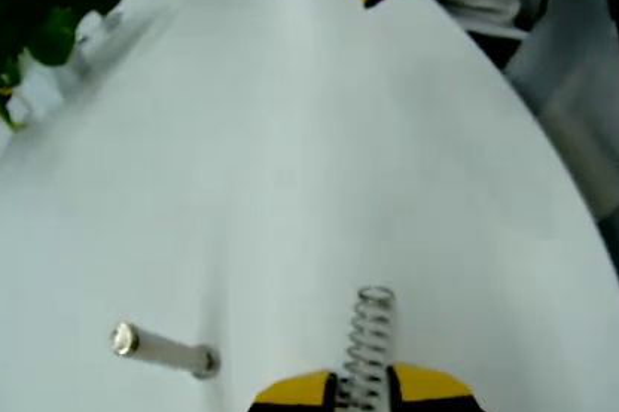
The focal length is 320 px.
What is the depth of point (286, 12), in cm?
30.5
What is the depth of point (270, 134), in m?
0.194
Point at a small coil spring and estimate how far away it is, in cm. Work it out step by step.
Location: (372, 322)
Edges: (351, 345), (388, 351)
Apparent span = √((388 - 351)² + (351 - 345)²) = 37 px
Physical span ≈ 1.6 cm
Depth = focal length · physical span / apparent span = 320 · 1.6 / 37 = 13.8 cm
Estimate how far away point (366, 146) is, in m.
0.182
